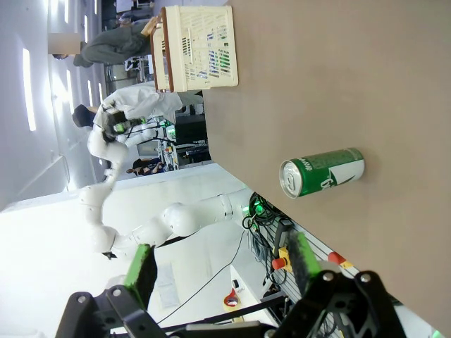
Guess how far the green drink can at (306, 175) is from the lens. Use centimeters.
around 31.2 centimeters
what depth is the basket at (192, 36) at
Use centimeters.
around 62.7 centimeters
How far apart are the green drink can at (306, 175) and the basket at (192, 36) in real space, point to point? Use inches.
around 20.9 inches
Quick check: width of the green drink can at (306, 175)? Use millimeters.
around 48 millimeters
